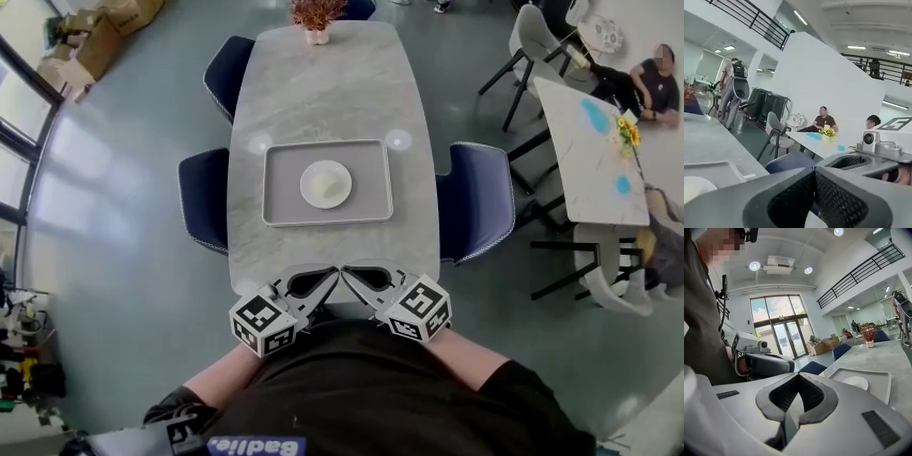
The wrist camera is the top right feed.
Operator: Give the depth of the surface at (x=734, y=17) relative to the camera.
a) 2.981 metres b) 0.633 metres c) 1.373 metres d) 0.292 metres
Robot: a)
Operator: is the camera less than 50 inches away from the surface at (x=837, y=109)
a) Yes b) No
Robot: b)
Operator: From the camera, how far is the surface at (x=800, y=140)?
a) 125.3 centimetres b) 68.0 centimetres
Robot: a)
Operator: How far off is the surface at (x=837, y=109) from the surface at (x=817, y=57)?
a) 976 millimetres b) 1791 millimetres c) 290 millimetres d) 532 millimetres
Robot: b)
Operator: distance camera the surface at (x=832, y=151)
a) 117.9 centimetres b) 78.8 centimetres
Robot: a)
